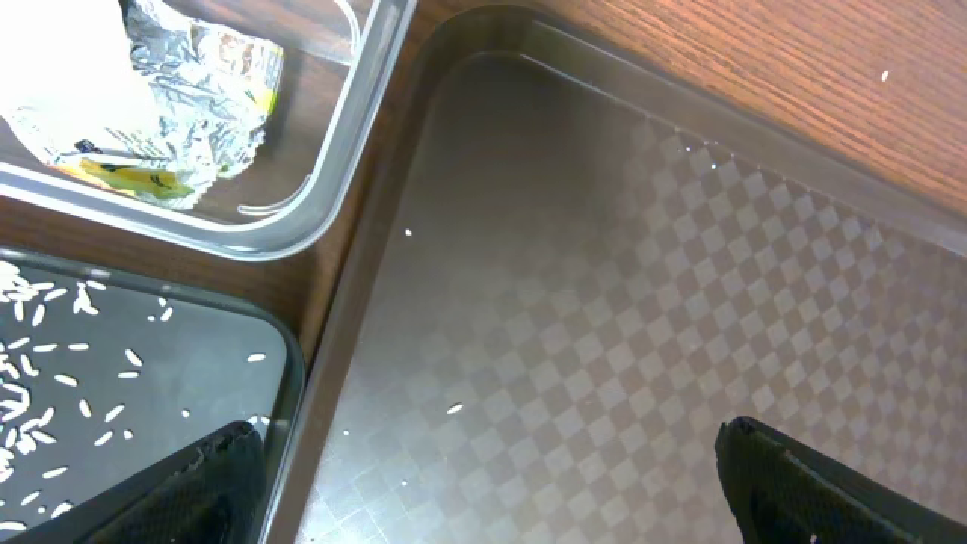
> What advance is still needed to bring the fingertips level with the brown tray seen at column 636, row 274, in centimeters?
14.2 cm
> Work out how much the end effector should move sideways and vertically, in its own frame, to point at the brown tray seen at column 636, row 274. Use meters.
0.073 m right and 0.033 m down
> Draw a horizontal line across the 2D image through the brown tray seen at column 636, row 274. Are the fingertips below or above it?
below
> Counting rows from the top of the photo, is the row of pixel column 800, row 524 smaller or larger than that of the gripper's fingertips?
larger
